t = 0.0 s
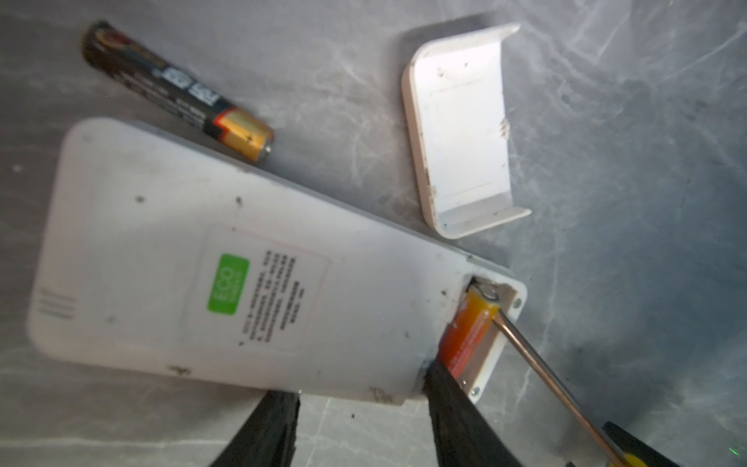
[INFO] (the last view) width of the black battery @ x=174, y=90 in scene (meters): 0.011
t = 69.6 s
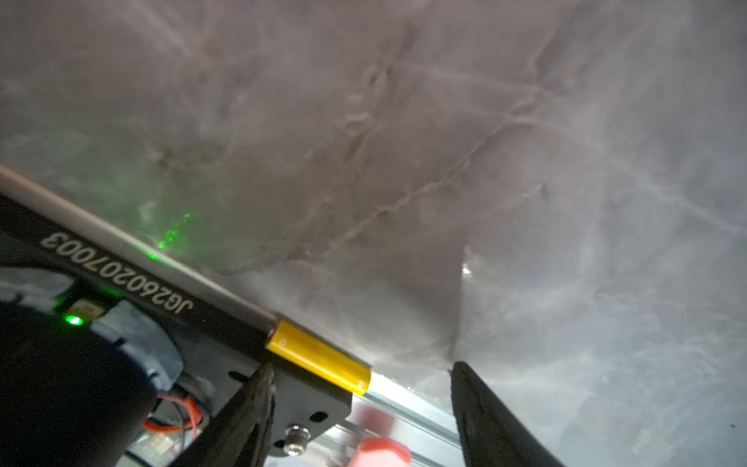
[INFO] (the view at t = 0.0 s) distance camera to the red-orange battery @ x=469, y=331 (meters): 0.091
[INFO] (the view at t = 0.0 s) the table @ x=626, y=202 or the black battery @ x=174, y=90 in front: black battery
